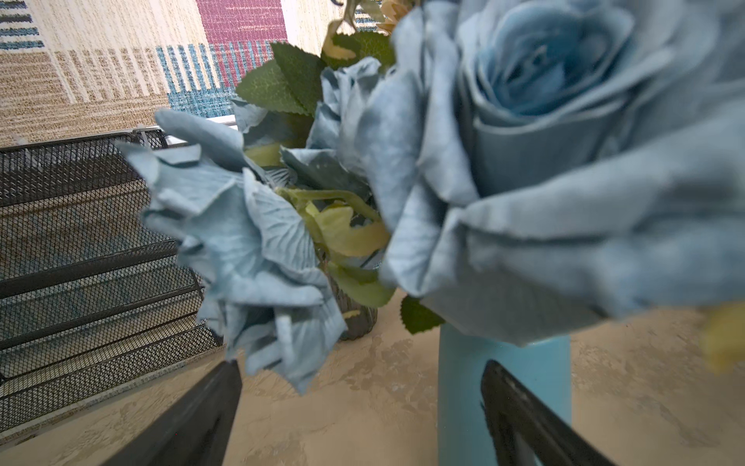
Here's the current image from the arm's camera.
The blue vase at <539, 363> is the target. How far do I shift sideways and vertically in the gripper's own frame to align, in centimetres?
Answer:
9.6 cm to the right, 3.6 cm down
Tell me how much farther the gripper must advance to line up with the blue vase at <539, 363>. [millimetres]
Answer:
31 mm
